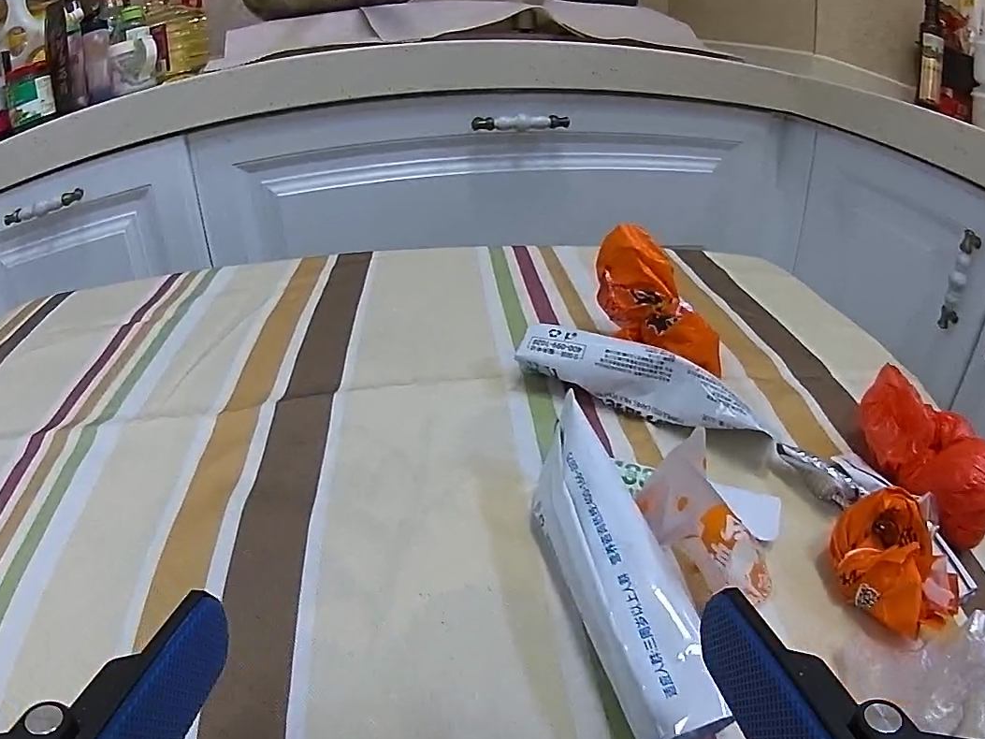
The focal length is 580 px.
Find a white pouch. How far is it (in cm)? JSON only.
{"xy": [628, 589], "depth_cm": 16.1}
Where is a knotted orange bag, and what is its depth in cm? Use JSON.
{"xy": [882, 556], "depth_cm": 15.9}
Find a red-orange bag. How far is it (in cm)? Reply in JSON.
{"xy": [929, 450], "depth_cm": 19.7}
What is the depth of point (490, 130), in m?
0.618
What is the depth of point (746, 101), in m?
0.620
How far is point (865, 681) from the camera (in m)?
0.149
